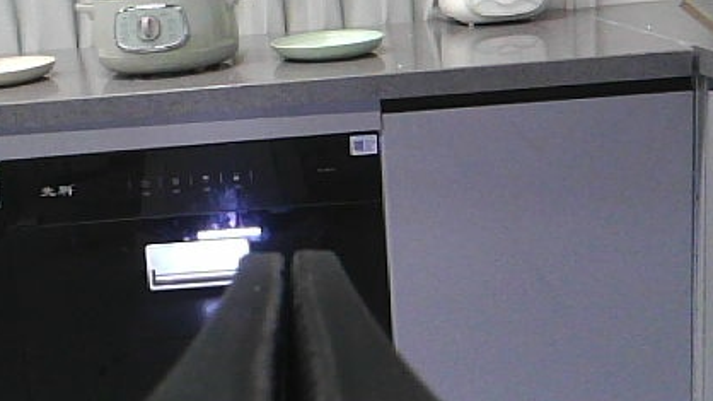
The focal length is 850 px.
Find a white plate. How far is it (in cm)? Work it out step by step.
Pixel: (321, 45)
Endpoints: (273, 48), (379, 41)
Apparent span = √((379 − 273)² + (48 − 41)²) = 106 px
Physical span ≈ 18.0 cm
Depth = focal length × physical span / apparent span = 850 × 18.0 / 106 = 144.3 cm
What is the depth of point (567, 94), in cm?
126.0
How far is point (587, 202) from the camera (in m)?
1.294
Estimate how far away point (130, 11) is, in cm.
134.7
